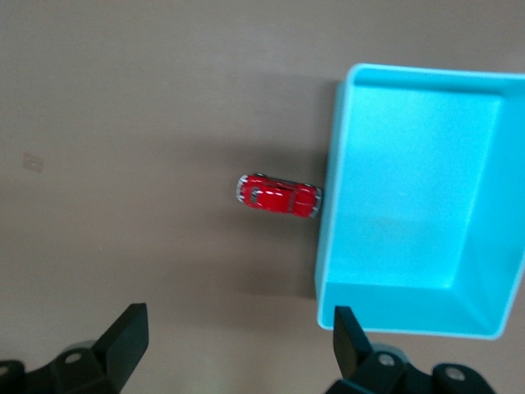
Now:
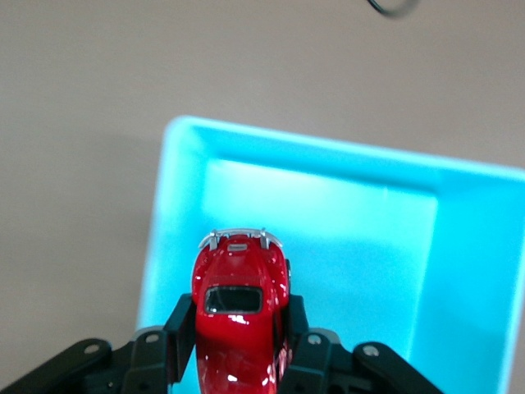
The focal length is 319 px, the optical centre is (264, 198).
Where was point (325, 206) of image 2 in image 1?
[422, 112]
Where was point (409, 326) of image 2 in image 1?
[476, 189]
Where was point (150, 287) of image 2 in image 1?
[339, 171]
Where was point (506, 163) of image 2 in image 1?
out of view
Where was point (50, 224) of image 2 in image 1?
[231, 143]
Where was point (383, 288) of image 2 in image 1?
[460, 166]
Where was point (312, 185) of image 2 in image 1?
[413, 98]
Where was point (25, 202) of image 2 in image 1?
[212, 130]
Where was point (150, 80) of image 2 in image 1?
[293, 29]
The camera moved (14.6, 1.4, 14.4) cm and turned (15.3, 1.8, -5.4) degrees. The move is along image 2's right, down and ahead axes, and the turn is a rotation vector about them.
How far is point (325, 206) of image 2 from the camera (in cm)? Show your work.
Match in image 1: (422, 112)
Lens distortion: small
Without the rotation = (422, 112) rotated by (-15.3, -1.8, 5.4) degrees = (409, 214)
Shift in x = 409 − 325 = 84 px
Pixels from centre = 409 − 264 = 145 px
Depth = (focal length × move right − pixels from centre × move ahead) / shift = (319 × 14.6 − 145 × 14.4) / 84 = (4657.4 − 2088) / 84 = 2569.4 / 84 = 30.6 cm
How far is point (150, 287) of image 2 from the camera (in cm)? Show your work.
Match in image 1: (339, 171)
Lens distortion: small
Without the rotation = (339, 171) rotated by (-15.3, -1.8, 5.4) degrees = (328, 264)
Shift in x = 328 − 150 = 178 px
Pixels from centre = 328 − 264 = 64 px
Depth = (focal length × move right − pixels from centre × move ahead) / shift = (319 × 14.6 − 64 × 14.4) / 178 = (4657.4 − 921.6) / 178 = 3735.8 / 178 = 21.0 cm
